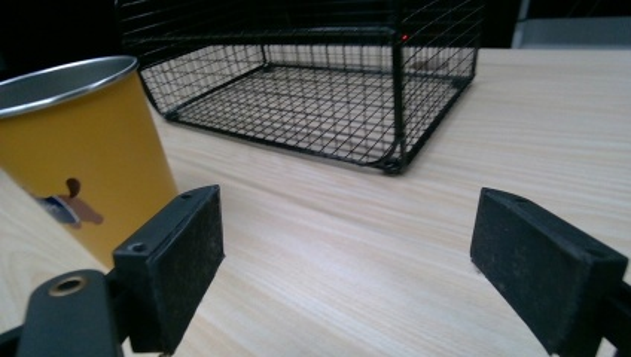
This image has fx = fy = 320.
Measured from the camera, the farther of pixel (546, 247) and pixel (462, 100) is pixel (462, 100).
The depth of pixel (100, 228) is 0.176 m.
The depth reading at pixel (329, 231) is 0.207 m.
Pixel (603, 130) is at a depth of 0.247 m.
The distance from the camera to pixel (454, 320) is 0.148 m.
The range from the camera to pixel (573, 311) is 0.060 m.
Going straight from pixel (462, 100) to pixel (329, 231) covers 0.216 m.
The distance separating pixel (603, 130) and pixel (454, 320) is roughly 0.213 m.
